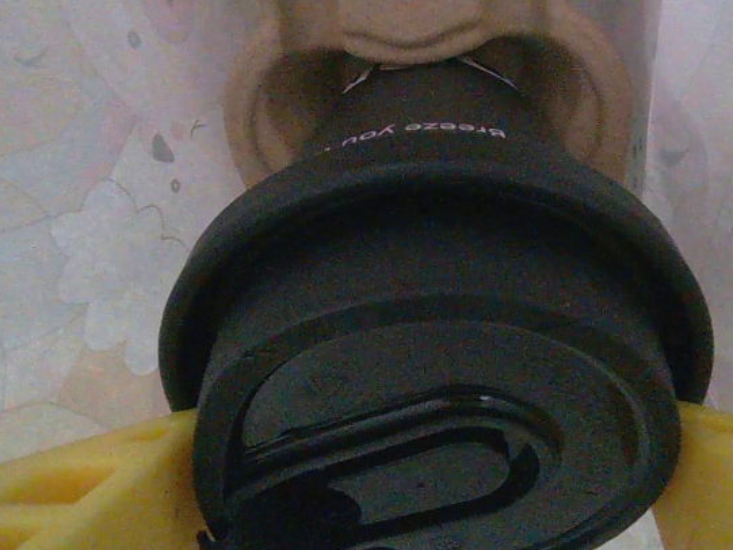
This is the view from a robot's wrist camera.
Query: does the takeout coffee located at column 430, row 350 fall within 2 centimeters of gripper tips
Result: No
